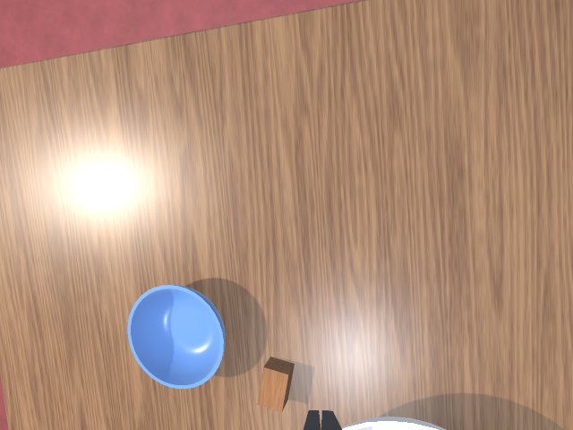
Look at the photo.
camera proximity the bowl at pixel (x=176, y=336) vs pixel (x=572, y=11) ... Pixel (x=572, y=11)
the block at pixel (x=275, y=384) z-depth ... 0.324 m
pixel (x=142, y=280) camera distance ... 0.369 m
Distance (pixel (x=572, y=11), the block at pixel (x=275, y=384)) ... 0.337 m
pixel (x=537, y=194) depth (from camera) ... 0.278 m
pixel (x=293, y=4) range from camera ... 1.098 m
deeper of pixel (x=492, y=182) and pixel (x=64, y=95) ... Pixel (x=64, y=95)
